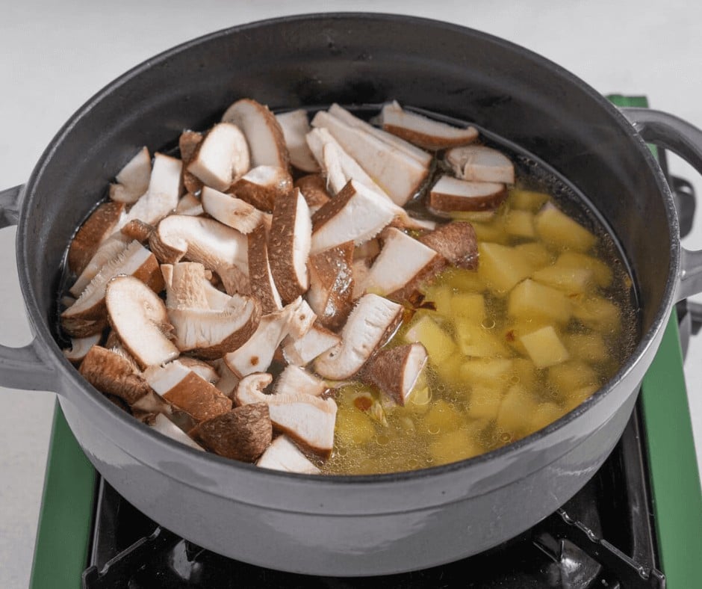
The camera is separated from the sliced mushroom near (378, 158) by 64.5 centimeters.
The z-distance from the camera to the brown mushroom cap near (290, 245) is 58.3 centimeters.
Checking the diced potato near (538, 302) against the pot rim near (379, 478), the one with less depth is the pot rim.
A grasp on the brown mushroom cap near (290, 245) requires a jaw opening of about 1.7 centimeters.
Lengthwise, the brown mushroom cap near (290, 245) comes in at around 4.7 centimeters.
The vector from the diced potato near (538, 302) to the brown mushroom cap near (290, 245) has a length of 10.6 centimeters.
